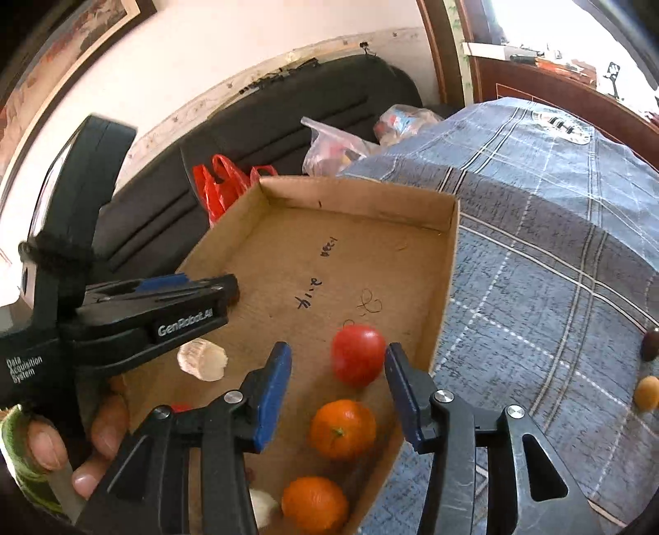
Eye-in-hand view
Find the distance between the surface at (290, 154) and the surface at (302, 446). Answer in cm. About 97.4 centimetres, straight-line.
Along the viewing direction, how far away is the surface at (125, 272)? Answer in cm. 91.3 centimetres or so.
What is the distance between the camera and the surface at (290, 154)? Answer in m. About 0.884 metres.
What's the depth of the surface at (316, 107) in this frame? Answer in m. The depth is 0.837 metres.
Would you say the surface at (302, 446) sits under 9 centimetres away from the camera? no
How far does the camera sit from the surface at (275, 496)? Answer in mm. 111 millimetres or so.
